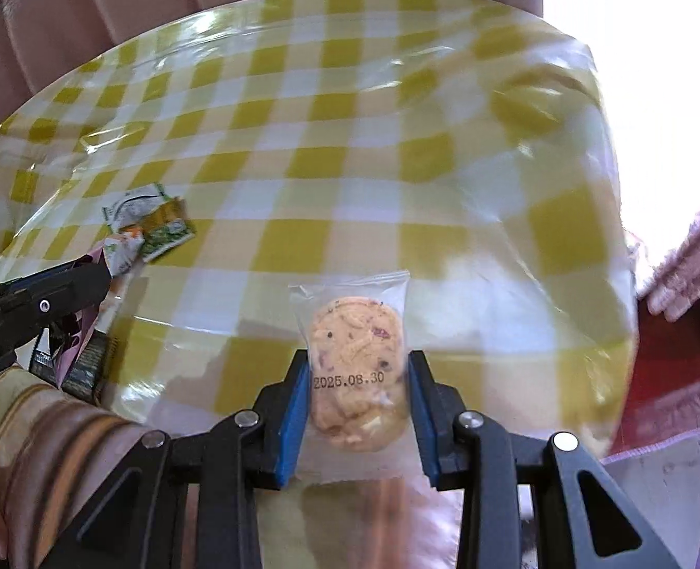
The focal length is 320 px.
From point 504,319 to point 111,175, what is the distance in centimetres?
51.3

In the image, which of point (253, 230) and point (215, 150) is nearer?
point (253, 230)

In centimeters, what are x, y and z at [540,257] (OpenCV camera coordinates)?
(14.0, -1.9, 20.6)

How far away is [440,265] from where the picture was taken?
231 mm

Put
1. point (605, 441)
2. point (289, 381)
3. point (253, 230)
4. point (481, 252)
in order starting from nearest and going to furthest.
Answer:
point (289, 381), point (605, 441), point (481, 252), point (253, 230)

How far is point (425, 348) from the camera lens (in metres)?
0.197

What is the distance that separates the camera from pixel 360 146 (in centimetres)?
31.8

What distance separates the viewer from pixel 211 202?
0.951 ft

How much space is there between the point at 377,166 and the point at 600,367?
0.261 m

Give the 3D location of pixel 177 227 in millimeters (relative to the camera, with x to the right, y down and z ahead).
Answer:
(-157, -51, 259)

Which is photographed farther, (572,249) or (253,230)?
(253,230)

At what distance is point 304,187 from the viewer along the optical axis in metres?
0.290

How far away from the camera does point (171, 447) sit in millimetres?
66

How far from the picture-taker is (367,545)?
0.092m

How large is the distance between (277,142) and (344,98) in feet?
0.354

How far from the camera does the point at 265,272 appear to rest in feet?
0.781

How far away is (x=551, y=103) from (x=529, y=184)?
2.80 inches

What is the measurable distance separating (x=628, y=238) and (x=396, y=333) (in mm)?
193

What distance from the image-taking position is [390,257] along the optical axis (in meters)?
0.238

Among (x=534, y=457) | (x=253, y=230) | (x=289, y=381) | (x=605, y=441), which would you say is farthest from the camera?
(x=253, y=230)

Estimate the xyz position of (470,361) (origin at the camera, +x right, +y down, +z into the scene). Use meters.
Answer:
(0.076, 0.049, 0.190)

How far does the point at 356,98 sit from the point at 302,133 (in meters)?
0.087

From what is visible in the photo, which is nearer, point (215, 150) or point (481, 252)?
point (481, 252)
